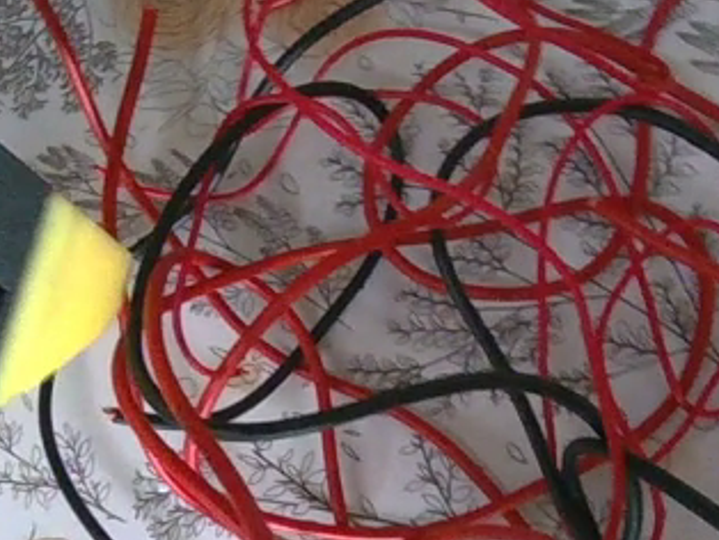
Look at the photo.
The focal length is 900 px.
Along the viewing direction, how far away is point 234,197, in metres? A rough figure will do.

0.23 metres.

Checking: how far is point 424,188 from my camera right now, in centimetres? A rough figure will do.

22 centimetres.

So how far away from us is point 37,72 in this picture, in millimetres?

253 millimetres.

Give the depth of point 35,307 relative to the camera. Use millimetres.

130 millimetres.

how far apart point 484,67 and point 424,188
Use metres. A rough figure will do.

0.03 metres.

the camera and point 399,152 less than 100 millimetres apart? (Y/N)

N.

